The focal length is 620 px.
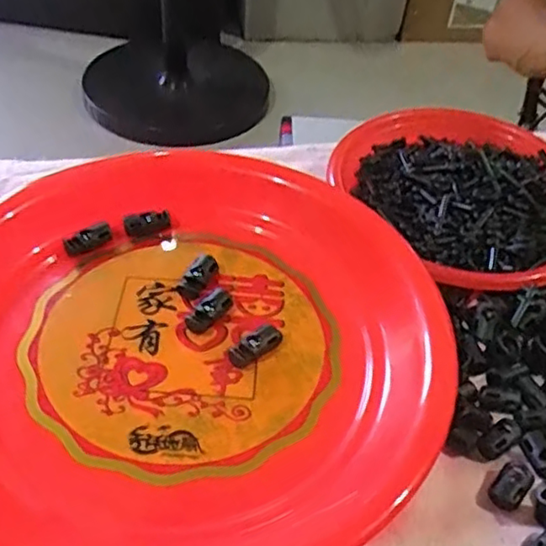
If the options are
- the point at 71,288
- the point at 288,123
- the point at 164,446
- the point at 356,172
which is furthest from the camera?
the point at 288,123

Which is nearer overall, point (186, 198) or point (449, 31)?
point (186, 198)

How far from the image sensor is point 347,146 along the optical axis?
419mm

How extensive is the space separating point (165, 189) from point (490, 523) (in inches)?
9.79

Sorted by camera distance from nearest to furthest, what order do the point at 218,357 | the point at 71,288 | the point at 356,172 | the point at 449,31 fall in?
the point at 218,357
the point at 71,288
the point at 356,172
the point at 449,31

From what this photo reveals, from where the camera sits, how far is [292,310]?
0.335m

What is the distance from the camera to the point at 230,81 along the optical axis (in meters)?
1.387

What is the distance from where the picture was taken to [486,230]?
0.367m

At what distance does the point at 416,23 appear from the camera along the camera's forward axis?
1.627m

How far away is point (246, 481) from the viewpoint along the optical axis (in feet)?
0.879

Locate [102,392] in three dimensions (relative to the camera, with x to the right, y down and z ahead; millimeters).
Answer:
(-81, 57, 291)

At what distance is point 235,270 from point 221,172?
0.060m

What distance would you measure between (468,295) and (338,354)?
0.276 feet

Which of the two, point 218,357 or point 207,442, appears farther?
point 218,357

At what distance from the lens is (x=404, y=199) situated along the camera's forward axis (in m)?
0.389

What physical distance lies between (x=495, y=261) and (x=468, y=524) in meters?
0.158

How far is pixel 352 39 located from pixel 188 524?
1.572 m

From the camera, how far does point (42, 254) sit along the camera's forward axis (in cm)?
34.6

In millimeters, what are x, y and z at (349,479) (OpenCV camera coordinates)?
(33, 90, 263)

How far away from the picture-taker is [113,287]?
0.336m

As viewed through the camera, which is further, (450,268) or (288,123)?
(288,123)

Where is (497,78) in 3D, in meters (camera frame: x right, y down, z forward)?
(0.525, -0.452, 1.496)
